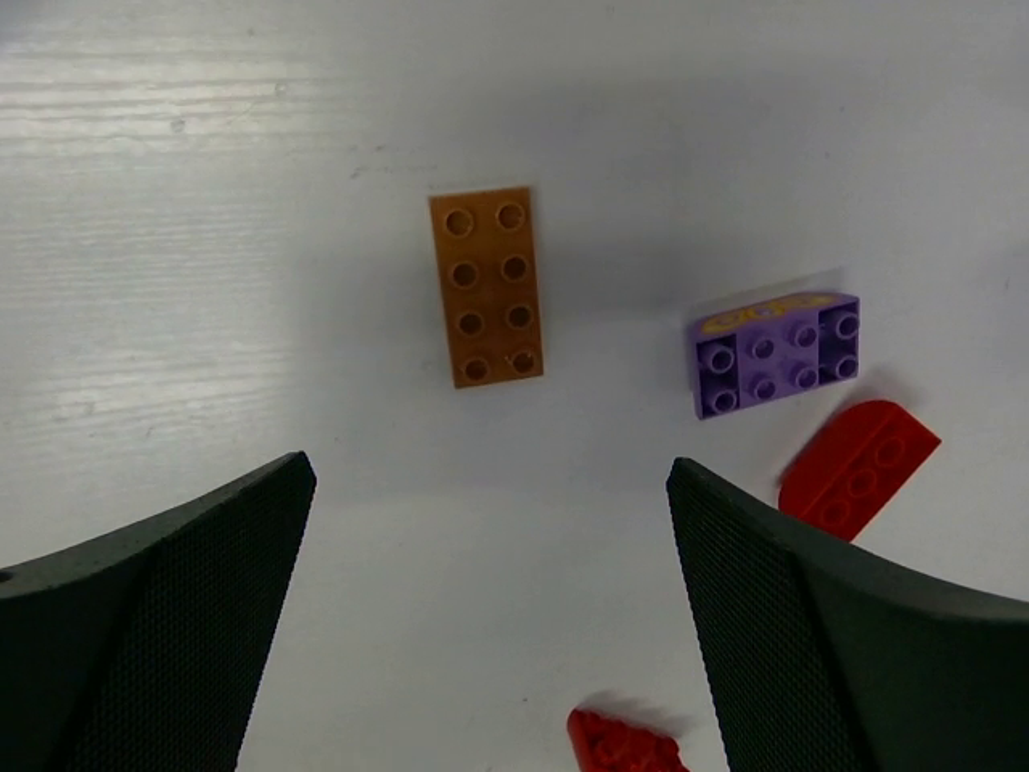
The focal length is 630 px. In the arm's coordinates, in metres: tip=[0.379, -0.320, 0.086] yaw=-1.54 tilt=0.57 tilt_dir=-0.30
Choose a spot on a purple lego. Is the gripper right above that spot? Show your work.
Purple lego: at (762, 353)
Going straight down, the gripper lands at: (456, 376)
Offset right in the picture ≈ 0.105 m
Offset up in the picture ≈ 0.007 m
Picture right, in the arm's axes = (cos(yaw), sin(yaw)) = (cos(-1.54), sin(-1.54)) = (0.031, -1.000)
Picture up, in the arm's axes = (-sin(yaw), cos(yaw)) = (1.000, 0.031)
Move = offset right × picture right + offset up × picture up = 0.105 × (0.031, -1.000) + 0.007 × (1.000, 0.031) = (0.010, -0.105) m
Target = tip + move = (0.379, -0.320) + (0.010, -0.105) = (0.389, -0.425) m
Length of the move = √(0.010² + (-0.105)²) = 0.105 m
Lined up (within 0.02 m)? 0.105 ≥ 0.02, so no
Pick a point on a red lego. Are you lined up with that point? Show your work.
Red lego: at (873, 446)
Going straight down, the gripper lands at: (456, 376)
Offset right in the picture ≈ 0.158 m
Offset up in the picture ≈ -0.033 m
Picture right, in the arm's axes = (cos(yaw), sin(yaw)) = (cos(-1.54), sin(-1.54)) = (0.031, -1.000)
Picture up, in the arm's axes = (-sin(yaw), cos(yaw)) = (1.000, 0.031)
Move = offset right × picture right + offset up × picture up = 0.158 × (0.031, -1.000) + (-0.033) × (1.000, 0.031) = (-0.028, -0.159) m
Target = tip + move = (0.379, -0.320) + (-0.028, -0.159) = (0.351, -0.479) m
Length of the move = √((-0.028)² + (-0.159)²) = 0.161 m
Lined up (within 0.02 m)? 0.161 ≥ 0.02, so no
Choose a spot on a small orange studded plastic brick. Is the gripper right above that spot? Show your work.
Small orange studded plastic brick: at (479, 229)
Going straight down, the gripper lands at: (456, 376)
Offset right in the picture ≈ 0.008 m
Offset up in the picture ≈ 0.048 m
Picture right, in the arm's axes = (cos(yaw), sin(yaw)) = (cos(-1.54), sin(-1.54)) = (0.031, -1.000)
Picture up, in the arm's axes = (-sin(yaw), cos(yaw)) = (1.000, 0.031)
Move = offset right × picture right + offset up × picture up = 0.008 × (0.031, -1.000) + 0.048 × (1.000, 0.031) = (0.048, -0.007) m
Target = tip + move = (0.379, -0.320) + (0.048, -0.007) = (0.427, -0.327) m
Length of the move = √(0.048² + (-0.007)²) = 0.049 m
Lined up (within 0.02 m)? 0.049 ≥ 0.02, so no
